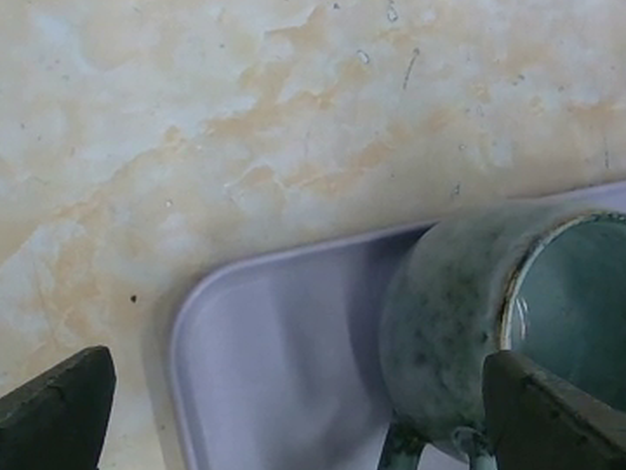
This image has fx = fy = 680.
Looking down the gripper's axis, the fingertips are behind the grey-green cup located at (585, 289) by 3.3 inches.
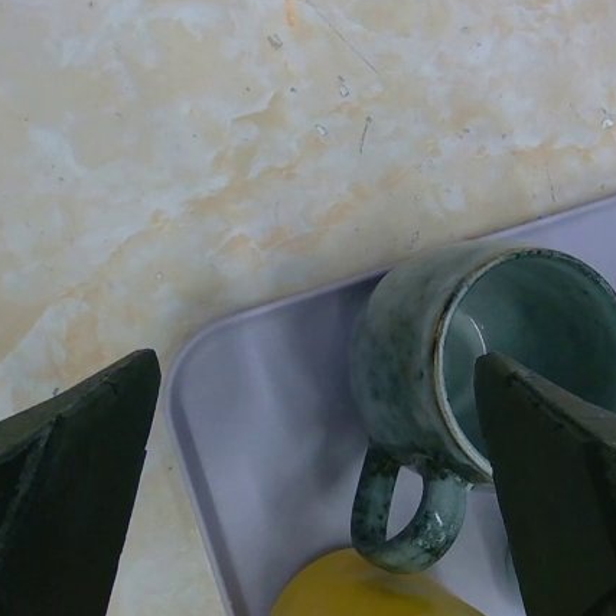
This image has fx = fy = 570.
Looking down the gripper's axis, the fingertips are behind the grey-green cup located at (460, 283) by 1.4 inches.
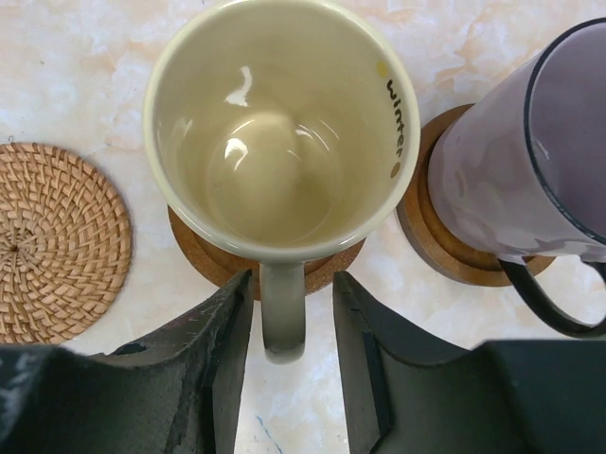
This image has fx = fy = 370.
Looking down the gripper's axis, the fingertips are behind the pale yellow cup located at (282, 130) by 1.5 inches.
